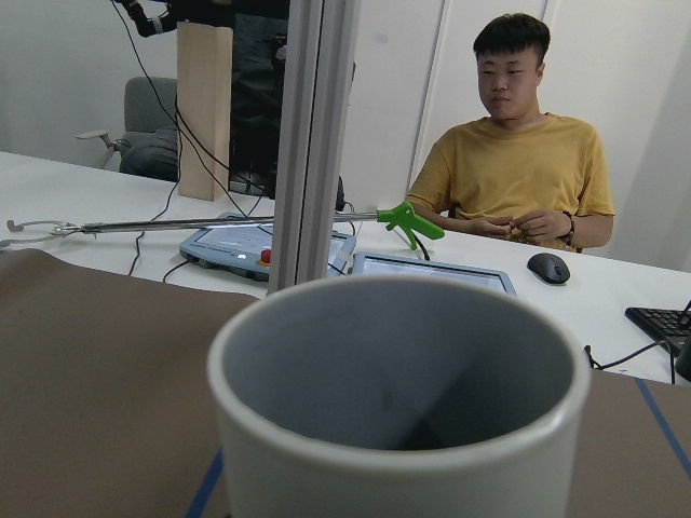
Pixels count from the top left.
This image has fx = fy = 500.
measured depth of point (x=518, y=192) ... 142.5 centimetres
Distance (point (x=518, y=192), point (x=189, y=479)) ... 126.7 centimetres
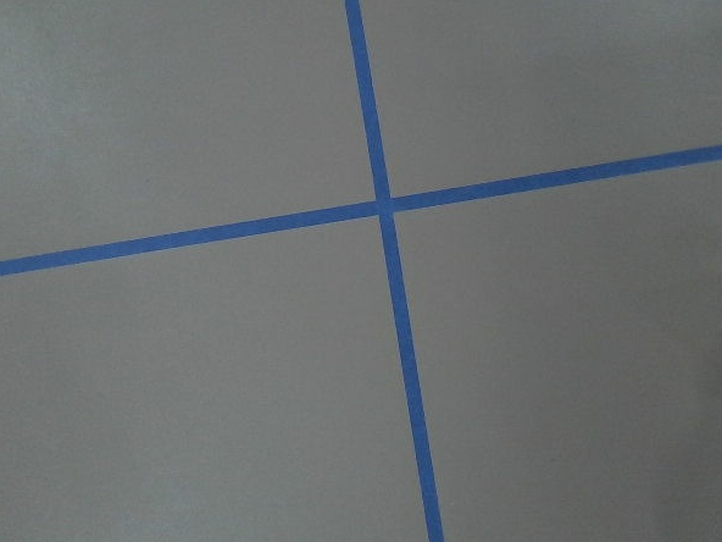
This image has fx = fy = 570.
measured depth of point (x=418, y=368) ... 38.0 centimetres
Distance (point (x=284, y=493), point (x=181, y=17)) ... 33.5 centimetres
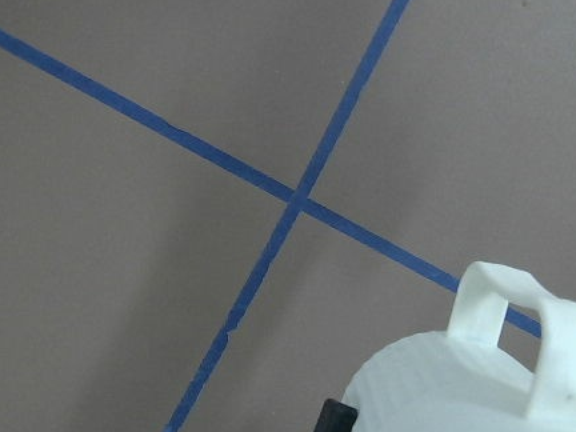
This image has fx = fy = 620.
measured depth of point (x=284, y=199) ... 41.9 centimetres
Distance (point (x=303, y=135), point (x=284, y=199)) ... 4.4 centimetres
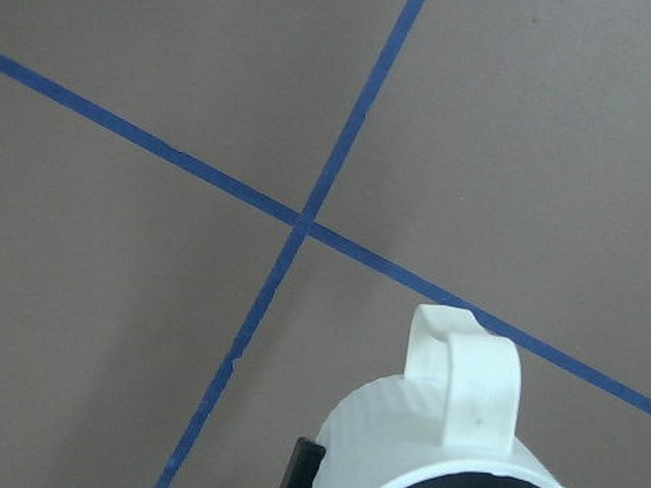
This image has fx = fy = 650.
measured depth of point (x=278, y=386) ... 43.2 centimetres
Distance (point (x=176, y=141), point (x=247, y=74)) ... 6.1 centimetres
